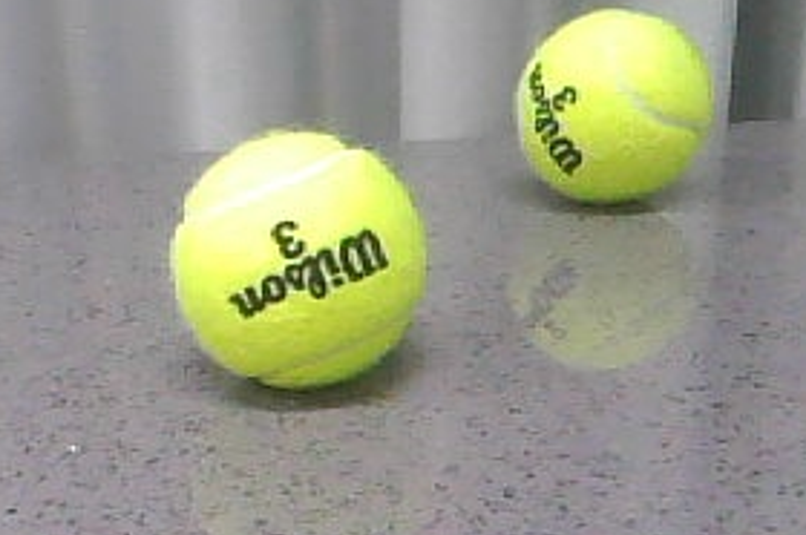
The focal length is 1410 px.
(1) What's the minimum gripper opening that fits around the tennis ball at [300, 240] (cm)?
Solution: 6.2 cm
